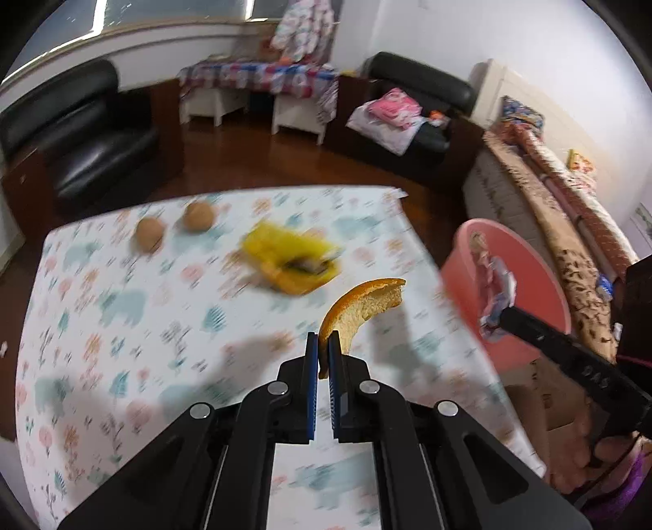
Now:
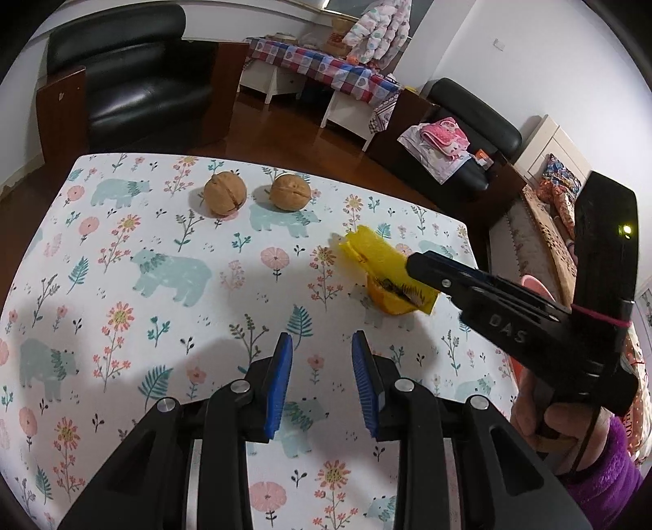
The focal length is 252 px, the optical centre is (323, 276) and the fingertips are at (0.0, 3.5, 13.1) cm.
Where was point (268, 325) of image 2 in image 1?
[191, 324]
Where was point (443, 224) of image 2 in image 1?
[365, 196]
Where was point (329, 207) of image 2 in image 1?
[239, 216]
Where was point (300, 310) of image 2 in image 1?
[215, 308]
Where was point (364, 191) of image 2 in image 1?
[273, 191]
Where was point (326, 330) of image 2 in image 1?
[237, 320]
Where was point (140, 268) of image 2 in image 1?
[101, 307]
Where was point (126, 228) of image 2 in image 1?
[89, 280]
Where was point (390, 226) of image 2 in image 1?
[302, 215]
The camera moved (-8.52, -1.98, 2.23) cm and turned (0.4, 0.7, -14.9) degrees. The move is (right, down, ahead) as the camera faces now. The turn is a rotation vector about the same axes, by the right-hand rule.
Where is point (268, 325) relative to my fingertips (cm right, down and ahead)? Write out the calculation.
In image 1: (191, 324)
Lens distortion: too large to triangulate
Depth ≈ 16.4 cm
Right of the camera ≈ -3.7 cm
Down from the camera ≈ 3.3 cm
Offset = (right, down, depth) - fingertips = (-3.7, 3.3, 16.4) - (0.0, 3.5, 13.1) = (-3.7, -0.2, 3.3) cm
Between the fingers? no
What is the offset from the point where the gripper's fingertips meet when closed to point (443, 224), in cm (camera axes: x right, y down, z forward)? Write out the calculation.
In image 1: (365, 196)
Lens distortion: too large to triangulate
Depth ≈ 31.1 cm
Right of the camera ≈ 16.4 cm
Down from the camera ≈ -7.0 cm
Offset = (right, down, depth) - fingertips = (16.4, -7.0, 31.1) - (0.0, 3.5, 13.1) = (16.4, -10.5, 18.0) cm
Between the fingers? no
